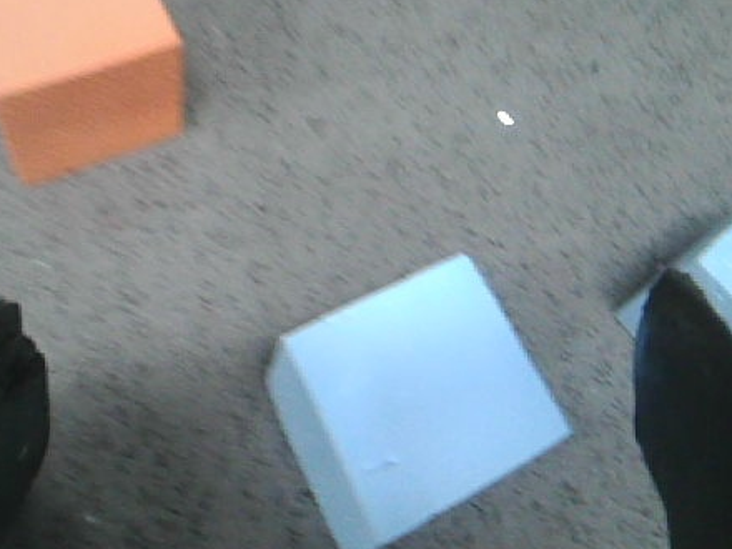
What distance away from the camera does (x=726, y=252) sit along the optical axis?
25.8 cm

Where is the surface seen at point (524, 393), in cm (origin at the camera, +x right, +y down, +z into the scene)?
(4.4, 3.3, 23.2)

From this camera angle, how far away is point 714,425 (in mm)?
86

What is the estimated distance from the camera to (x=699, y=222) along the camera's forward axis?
33.5 cm

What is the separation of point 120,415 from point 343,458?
8.8 centimetres

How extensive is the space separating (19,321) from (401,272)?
21.9 centimetres

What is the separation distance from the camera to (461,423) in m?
0.226

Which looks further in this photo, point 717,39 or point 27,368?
point 717,39

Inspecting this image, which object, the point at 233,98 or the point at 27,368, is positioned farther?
the point at 233,98

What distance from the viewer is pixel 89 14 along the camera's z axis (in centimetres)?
25.1

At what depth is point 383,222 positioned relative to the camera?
1.017ft

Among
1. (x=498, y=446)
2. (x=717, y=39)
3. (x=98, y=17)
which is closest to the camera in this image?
(x=498, y=446)

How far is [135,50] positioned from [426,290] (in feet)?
0.384

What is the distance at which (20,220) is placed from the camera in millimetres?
285

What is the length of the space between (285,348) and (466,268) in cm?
5.9

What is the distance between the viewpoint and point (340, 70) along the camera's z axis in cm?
33.2

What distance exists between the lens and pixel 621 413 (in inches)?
11.75

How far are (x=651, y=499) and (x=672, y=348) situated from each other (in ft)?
0.708

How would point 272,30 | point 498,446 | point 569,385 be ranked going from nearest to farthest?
point 498,446 < point 569,385 < point 272,30

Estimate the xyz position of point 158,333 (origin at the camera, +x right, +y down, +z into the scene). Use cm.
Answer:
(-7.0, 2.0, 27.9)

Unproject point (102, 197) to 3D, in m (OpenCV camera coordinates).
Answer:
(-0.095, -0.028, 0.293)

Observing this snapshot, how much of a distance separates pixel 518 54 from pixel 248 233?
0.485ft

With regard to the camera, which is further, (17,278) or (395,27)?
(395,27)
